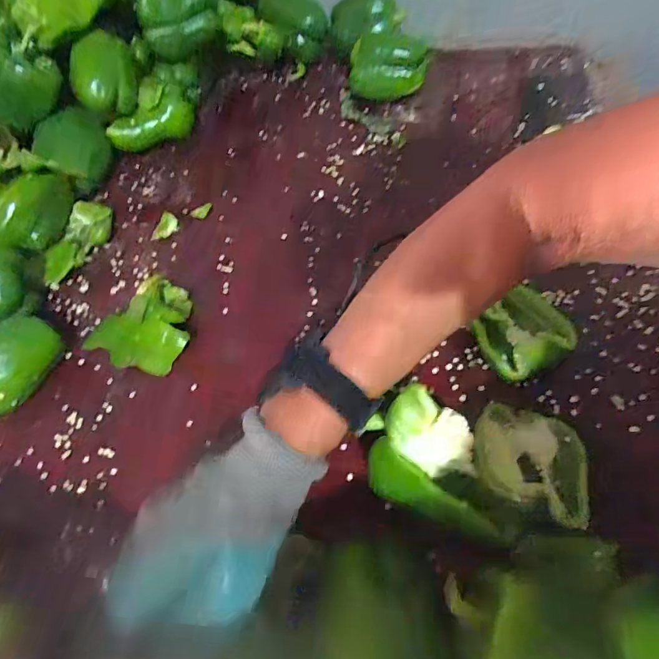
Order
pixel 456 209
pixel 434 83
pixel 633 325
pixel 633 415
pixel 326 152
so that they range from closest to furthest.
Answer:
1. pixel 456 209
2. pixel 633 415
3. pixel 633 325
4. pixel 326 152
5. pixel 434 83

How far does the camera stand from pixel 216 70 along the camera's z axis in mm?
614

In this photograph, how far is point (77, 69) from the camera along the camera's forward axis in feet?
1.670

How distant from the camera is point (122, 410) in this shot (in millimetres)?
408

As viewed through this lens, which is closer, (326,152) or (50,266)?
(50,266)

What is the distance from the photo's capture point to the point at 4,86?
1.559 feet

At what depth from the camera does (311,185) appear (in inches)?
21.19

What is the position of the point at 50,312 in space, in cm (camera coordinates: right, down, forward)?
(-27.3, -1.7, 47.0)

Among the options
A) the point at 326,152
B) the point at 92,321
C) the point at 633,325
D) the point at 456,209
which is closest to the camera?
the point at 456,209

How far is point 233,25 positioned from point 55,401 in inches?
18.80

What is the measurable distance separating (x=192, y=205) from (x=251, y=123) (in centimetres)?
18.2

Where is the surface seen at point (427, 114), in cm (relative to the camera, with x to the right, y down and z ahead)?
(12.9, -28.2, 62.9)

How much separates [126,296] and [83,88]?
0.245 meters

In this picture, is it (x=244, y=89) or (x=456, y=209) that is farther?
(x=244, y=89)

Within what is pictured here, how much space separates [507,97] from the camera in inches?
22.34

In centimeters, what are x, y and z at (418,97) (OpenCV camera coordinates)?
(11.8, -30.8, 63.6)

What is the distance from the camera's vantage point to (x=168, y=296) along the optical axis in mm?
428

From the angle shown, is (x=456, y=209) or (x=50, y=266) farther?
(x=50, y=266)

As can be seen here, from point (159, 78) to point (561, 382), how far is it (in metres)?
0.560

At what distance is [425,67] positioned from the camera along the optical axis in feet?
2.007

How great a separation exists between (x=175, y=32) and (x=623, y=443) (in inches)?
24.64

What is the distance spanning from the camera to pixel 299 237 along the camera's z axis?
0.502 meters

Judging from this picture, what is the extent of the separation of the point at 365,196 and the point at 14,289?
35.7 cm
